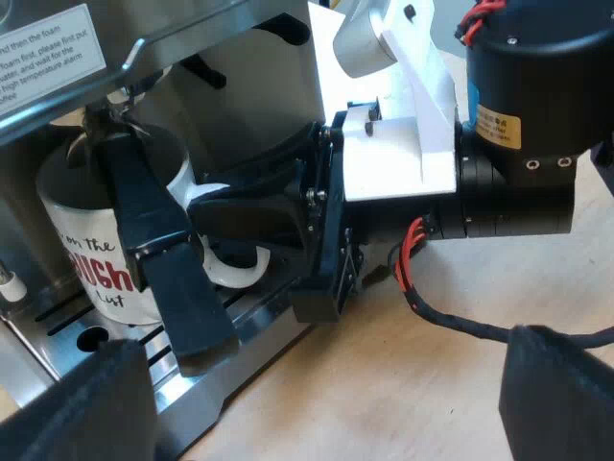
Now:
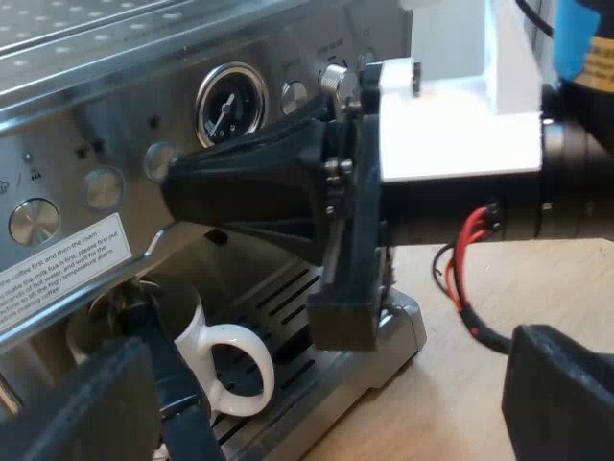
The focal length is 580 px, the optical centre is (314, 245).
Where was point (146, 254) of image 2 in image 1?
[124, 68]
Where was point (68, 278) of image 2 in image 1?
[27, 82]
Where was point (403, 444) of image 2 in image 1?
[411, 323]
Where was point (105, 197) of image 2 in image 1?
out of view
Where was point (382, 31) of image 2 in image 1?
out of view
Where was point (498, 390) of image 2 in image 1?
[514, 272]
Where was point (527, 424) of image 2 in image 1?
on the gripper
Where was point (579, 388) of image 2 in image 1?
on the gripper
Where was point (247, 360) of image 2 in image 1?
hidden
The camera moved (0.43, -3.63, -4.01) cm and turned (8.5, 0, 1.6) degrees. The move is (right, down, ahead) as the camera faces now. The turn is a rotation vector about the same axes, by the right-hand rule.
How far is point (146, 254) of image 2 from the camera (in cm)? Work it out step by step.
In image 1: (124, 68)
Lens distortion: small
With the camera's turn undone = (124, 68) rotated by (-8.5, 0, -1.6) degrees = (127, 164)
Shift in y = 164 - 254 = -90 px
Pixels from centre = 164 - 245 = -81 px
Depth = (focal length * move down - pixels from centre * move ahead) / shift = (580 * (-3.63) - (-81) * (-4.01)) / (-90) = (-2105.4 - 324.81) / (-90) = -2430.21 / (-90) = 27.0 cm
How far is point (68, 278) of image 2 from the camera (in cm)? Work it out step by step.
In image 1: (27, 82)
Lens distortion: small
With the camera's turn undone = (27, 82) rotated by (-8.5, 0, -1.6) degrees = (32, 179)
Shift in y = 179 - 278 = -99 px
Pixels from centre = 179 - 245 = -66 px
Depth = (focal length * move down - pixels from centre * move ahead) / shift = (580 * (-3.63) - (-66) * (-4.01)) / (-99) = (-2105.4 - 264.66) / (-99) = -2370.06 / (-99) = 23.9 cm
